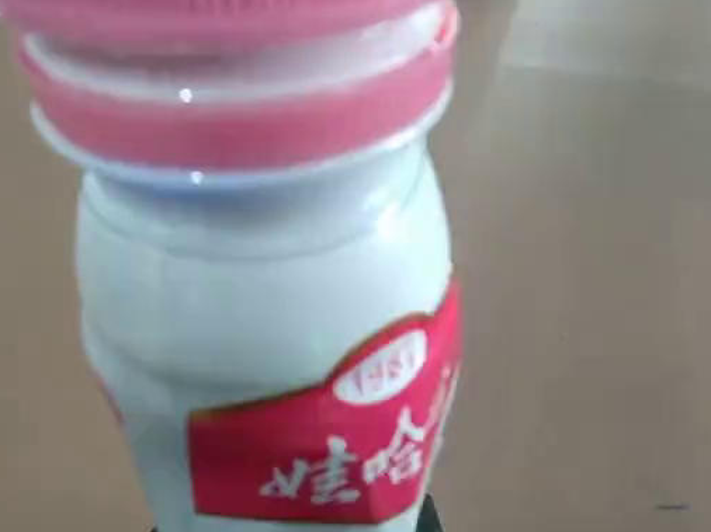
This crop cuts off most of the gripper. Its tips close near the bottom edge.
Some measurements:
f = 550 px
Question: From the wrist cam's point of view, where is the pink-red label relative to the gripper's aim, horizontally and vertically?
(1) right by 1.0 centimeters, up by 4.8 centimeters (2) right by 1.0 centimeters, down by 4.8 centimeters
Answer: 1

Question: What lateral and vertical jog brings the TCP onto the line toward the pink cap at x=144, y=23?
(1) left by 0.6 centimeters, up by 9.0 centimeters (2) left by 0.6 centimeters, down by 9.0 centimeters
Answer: 1

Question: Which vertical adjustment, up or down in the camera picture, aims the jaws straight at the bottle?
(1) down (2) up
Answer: 2

